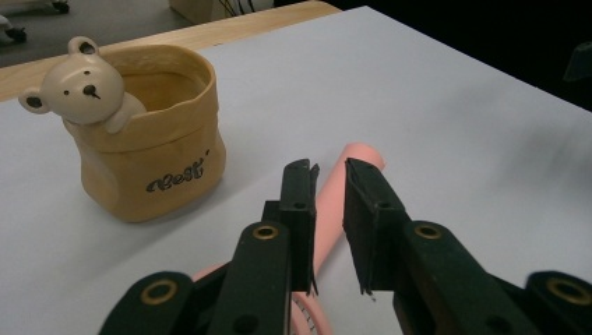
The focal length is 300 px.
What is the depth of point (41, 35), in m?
1.433
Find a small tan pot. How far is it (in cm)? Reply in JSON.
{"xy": [152, 165], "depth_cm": 15.3}
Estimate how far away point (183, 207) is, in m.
0.195
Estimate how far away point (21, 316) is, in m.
0.144
